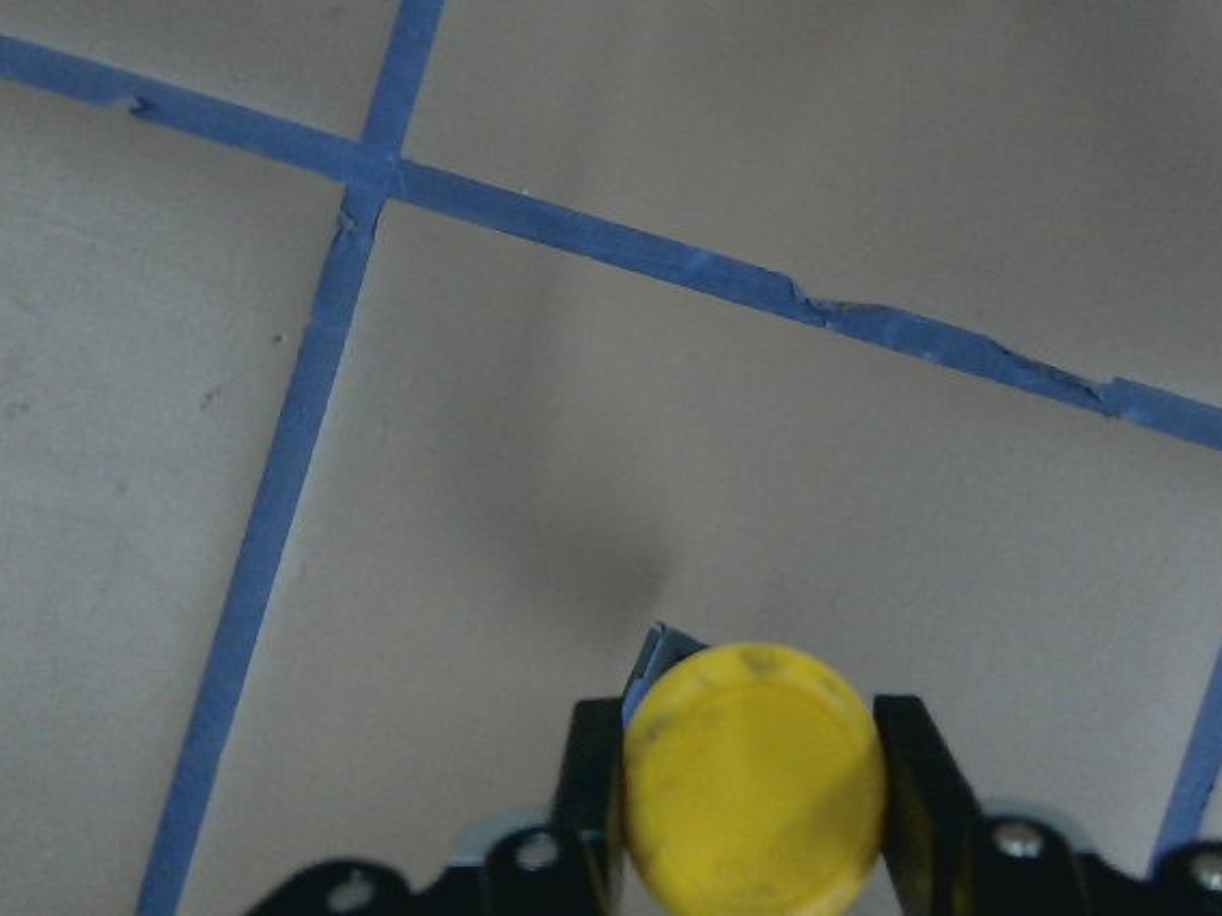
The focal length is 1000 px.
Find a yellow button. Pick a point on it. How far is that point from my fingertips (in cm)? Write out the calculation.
Where the fingertips would meet: at (746, 759), depth: about 16.0 cm
Yellow button: at (751, 744), depth: about 14.3 cm
Ahead = object depth - fingertip depth = 14.3 - 16.0 = -1.7 cm
Right of the fingertips: about -0.1 cm
Down from the fingertips: about -0.8 cm
Distance = sqrt(ahead^2 + right^2 + down^2) = sqrt((-1.7)^2 + (-0.1)^2 + (-0.8)^2) = 1.9 cm
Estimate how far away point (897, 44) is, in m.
0.242
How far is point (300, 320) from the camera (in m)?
0.243
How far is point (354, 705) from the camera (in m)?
0.247
